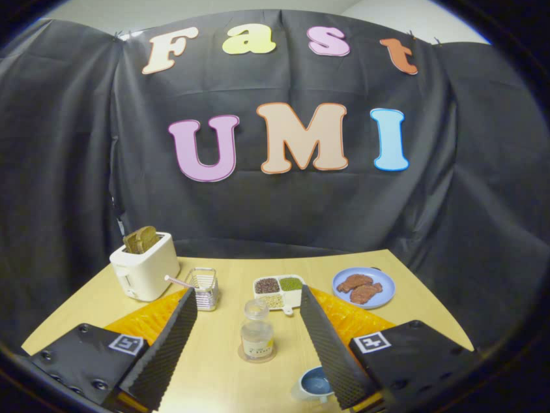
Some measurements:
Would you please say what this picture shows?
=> It shows an open two-jawed gripper over a wooden table set with a toaster and several food-related items, in front of a black cloth backdrop with colourful letters.
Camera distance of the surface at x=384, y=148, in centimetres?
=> 81.0
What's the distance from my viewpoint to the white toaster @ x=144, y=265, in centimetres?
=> 43.6
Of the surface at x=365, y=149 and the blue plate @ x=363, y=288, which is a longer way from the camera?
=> surface at x=365, y=149
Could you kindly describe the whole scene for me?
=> A light wooden table holds a white toaster with brown slices in it, a small wire basket, a white divided tray of food, a clear container, a blue cup and a blue plate with brown pieces of food. Behind it hangs a black cloth with colourful letters spelling "Fast UMI". Two black and orange gripper jaws reach in from the lower left and right.
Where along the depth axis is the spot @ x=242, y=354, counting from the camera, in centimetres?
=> 33.2
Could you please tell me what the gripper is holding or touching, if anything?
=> The gripper doesn't appear to be holding anything; its jaws are open above the table.
